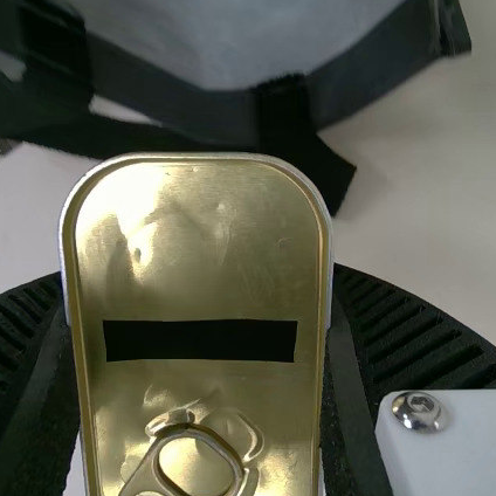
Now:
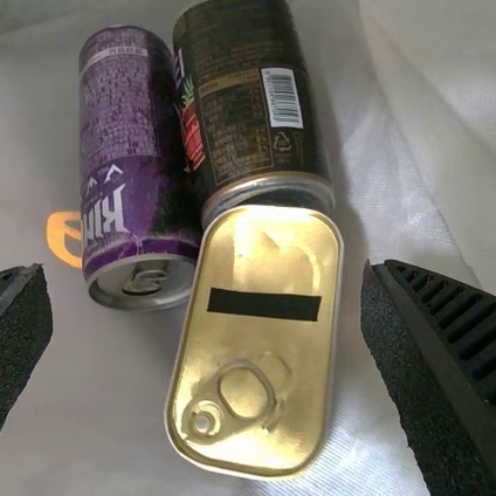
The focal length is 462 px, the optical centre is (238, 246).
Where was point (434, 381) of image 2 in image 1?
on the gripper
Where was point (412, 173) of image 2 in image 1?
out of view
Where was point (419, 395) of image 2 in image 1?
on the gripper
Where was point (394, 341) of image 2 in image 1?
on the gripper
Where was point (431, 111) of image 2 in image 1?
out of view
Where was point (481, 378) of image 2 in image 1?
on the gripper
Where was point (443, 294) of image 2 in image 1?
on the gripper
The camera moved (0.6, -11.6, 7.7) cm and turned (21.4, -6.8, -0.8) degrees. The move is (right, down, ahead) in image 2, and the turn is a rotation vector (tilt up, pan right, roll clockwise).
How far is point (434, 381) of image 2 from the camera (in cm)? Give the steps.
In image 1: it moves with the camera, so can't triangulate
Estimated depth ≈ 7.5 cm
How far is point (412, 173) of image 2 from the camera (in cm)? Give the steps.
In image 1: out of view, so can't triangulate
Estimated depth ≈ 23.7 cm
